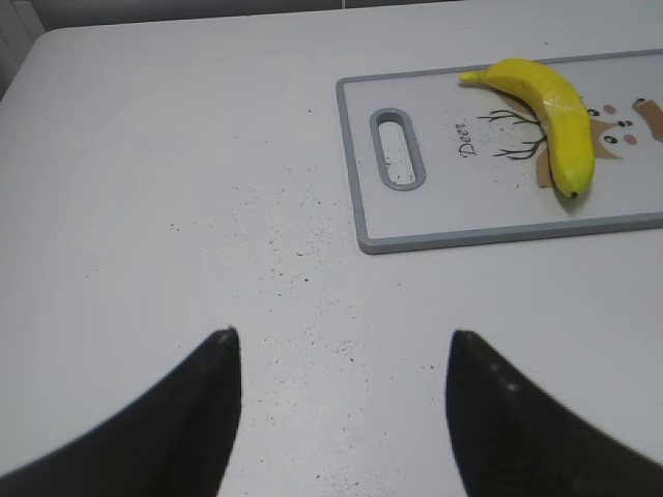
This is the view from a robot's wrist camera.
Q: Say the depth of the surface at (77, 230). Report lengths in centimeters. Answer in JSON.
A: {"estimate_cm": 43.1}
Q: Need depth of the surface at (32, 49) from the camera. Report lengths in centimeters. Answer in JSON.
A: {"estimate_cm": 61.1}
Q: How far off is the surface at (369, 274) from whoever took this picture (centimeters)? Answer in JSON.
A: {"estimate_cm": 39.1}
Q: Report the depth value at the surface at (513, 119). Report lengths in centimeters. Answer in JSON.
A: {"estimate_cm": 48.4}
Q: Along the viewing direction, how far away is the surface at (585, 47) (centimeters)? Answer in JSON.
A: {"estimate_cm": 56.4}
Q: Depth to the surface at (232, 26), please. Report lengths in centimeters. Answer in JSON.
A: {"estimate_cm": 62.3}
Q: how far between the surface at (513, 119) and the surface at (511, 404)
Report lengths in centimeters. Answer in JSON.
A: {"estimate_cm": 43.6}
